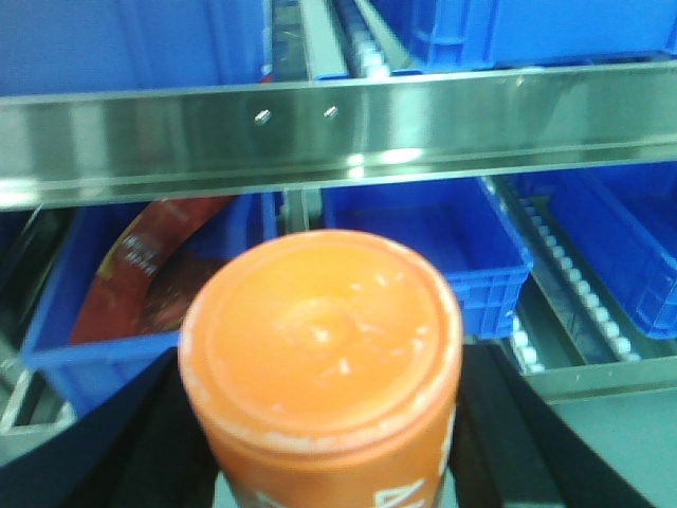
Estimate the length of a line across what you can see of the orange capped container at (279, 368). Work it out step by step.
Actual span: about 4.7 cm
Edge pixels: (180, 368), (460, 368)
Span in pixels = 460 - 180 = 280 px
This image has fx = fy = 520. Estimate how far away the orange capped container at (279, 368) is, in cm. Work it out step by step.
Depth = focal length * actual span / span in pixels = 520 * 4.7 / 280 = 8.7 cm
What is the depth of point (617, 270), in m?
1.170
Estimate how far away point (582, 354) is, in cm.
126.0
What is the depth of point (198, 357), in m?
0.087
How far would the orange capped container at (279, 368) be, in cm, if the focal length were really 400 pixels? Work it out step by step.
Depth = focal length * actual span / span in pixels = 400 * 4.7 / 280 = 6.7 cm
